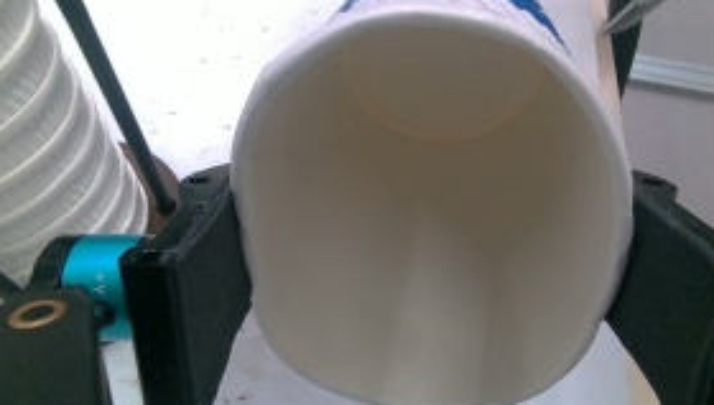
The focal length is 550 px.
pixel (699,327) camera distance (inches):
3
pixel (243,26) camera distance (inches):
13
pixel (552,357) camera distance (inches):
4
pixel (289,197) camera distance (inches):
4
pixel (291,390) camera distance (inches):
8
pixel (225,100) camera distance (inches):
12
